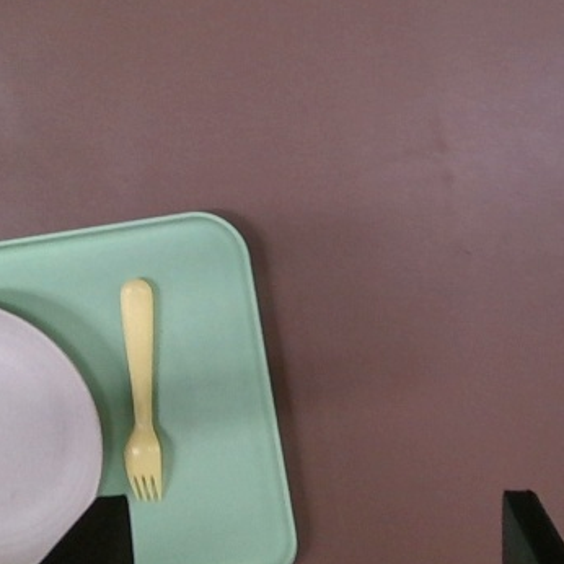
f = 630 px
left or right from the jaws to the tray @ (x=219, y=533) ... left
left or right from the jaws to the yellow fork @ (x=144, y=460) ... left
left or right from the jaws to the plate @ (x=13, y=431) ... left
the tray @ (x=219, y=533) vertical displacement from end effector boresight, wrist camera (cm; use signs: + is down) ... +15.8
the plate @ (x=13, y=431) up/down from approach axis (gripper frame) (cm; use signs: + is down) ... +8.2
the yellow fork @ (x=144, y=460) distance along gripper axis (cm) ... 26.3
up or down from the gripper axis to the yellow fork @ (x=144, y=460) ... down
